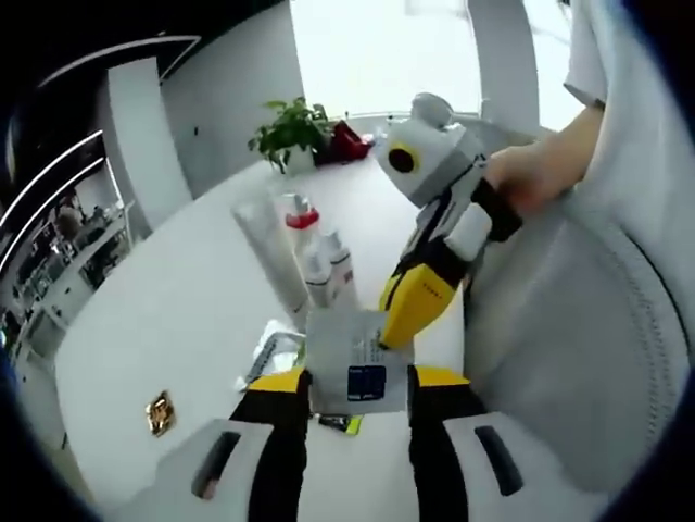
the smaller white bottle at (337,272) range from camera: 27.7 cm.
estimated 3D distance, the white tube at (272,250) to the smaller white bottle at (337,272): 8.3 cm.
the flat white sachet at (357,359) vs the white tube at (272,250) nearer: The flat white sachet.
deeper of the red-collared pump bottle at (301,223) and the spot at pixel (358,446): The red-collared pump bottle at (301,223).
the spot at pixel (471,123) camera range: 120.8 cm.
